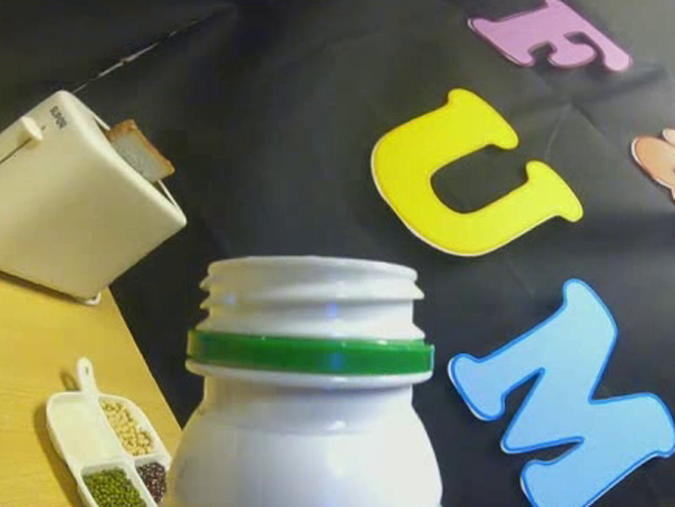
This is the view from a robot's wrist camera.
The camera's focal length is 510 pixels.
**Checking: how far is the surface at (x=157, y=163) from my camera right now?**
Maybe 19.7 in.

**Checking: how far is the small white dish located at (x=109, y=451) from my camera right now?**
Maybe 12.1 in.

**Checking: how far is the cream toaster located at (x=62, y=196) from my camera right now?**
Maybe 14.2 in.

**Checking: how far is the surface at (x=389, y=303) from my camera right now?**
Maybe 3.1 in.

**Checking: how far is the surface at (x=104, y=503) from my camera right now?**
Maybe 10.1 in.

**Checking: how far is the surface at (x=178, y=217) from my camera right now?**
Maybe 19.1 in.

